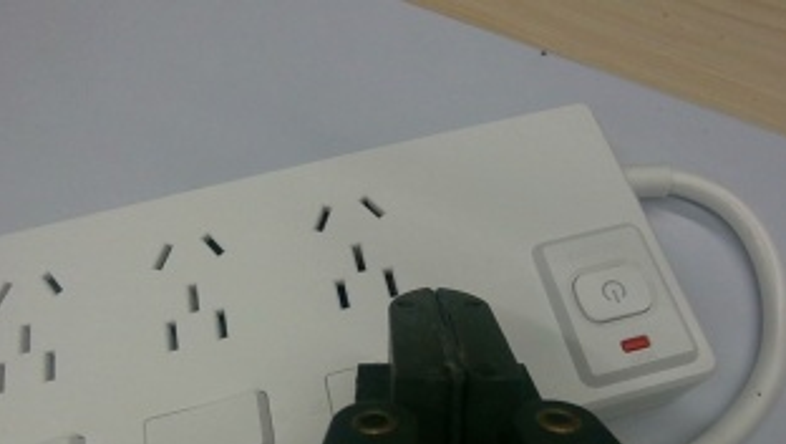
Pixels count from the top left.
If the wrist camera were rolled a half turn about its viewing axis before the shot, which side of the power button at x=613, y=291 would the white power strip appear on, left or right?
=> right
Consider two statements: the power button at x=613, y=291 is to the right of the white power strip, and the power button at x=613, y=291 is to the left of the white power strip. Which statement fails, the first claim or the second claim?
=> the second claim
